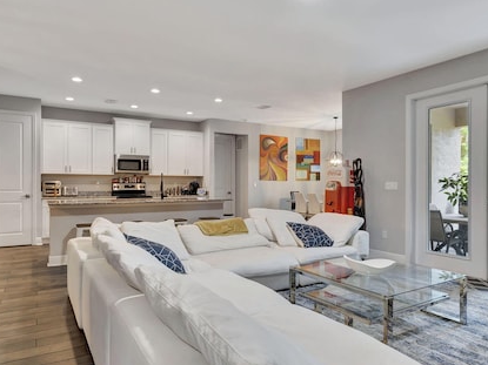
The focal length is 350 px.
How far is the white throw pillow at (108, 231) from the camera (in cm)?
277.9
